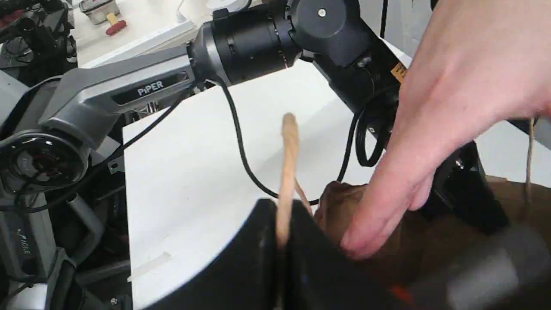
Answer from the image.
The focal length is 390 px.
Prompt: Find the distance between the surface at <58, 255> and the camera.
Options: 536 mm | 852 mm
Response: 536 mm

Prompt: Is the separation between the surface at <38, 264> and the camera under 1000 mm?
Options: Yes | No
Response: Yes

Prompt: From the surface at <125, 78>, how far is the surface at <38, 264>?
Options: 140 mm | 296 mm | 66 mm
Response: 296 mm

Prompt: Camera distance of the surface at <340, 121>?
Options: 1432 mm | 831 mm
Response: 831 mm

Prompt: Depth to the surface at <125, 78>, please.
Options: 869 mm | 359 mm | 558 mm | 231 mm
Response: 359 mm

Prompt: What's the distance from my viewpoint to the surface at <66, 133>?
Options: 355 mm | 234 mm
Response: 355 mm

